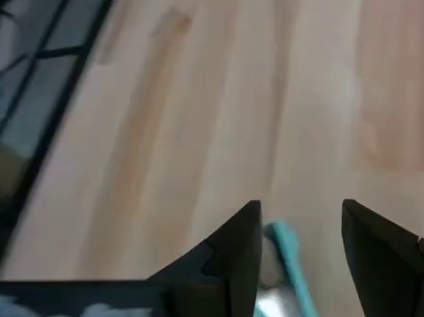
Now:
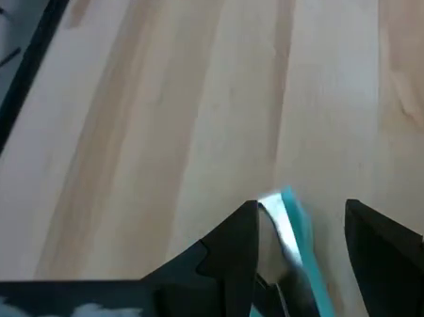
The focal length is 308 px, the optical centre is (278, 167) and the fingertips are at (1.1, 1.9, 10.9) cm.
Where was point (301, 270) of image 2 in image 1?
[291, 284]
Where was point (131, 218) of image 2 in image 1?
[154, 229]
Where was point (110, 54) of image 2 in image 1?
[137, 90]
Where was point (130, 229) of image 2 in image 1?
[153, 238]
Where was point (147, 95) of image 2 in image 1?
[168, 128]
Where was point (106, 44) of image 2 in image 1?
[133, 81]
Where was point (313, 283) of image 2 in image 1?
[301, 296]
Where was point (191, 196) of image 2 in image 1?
[204, 213]
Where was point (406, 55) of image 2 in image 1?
[374, 107]
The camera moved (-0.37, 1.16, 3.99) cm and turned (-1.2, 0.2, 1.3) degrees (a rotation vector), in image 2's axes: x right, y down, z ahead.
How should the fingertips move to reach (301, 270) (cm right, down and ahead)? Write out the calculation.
Same point in image 1: (291, 284)
Lens distortion: small
Corrected for the turn = (291, 284) rotated by (1.2, -0.2, -1.3) degrees = (292, 276)
Parallax in x = 292 - 301 = -9 px, too small to triangulate
Depth ≈ 10.5 cm
Right of the camera = (x - centre x) × depth / focal length = (301 - 278) × 10.5 / 308 = 0.8 cm
Down from the camera = (y - centre y) × depth / focal length = (270 - 167) × 10.5 / 308 = 3.5 cm
Offset = (right, down, depth) - fingertips = (0.8, 3.5, 10.5) - (1.1, 1.9, 10.9) = (-0.3, 1.6, -0.4) cm
Would closing now pinch that exact spot? maybe
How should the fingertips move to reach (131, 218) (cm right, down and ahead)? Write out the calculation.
Same point in image 1: (154, 229)
Lens distortion: small
Corrected for the turn = (154, 229) rotated by (1.2, -0.2, -1.3) degrees = (155, 225)
Parallax in x = 155 - 131 = 24 px
Pixels from centre = 155 - 278 = -123 px
Depth = (focal length × move right - pixels from centre × move ahead) / parallax = (308 × (-0.37) - (-123) × 3.99) / 24 = (-113.96 - (-490.77)) / 24 = 376.81 / 24 = 15.7 cm
Right of the camera = (x - centre x) × depth / focal length = (131 - 278) × 15.7 / 308 = -7.5 cm
Down from the camera = (y - centre y) × depth / focal length = (218 - 167) × 15.7 / 308 = 2.6 cm
Offset = (right, down, depth) - fingertips = (-7.5, 2.6, 15.7) - (1.1, 1.9, 10.9) = (-8.6, 0.7, 4.8) cm
Would closing now pinch that exact spot? no
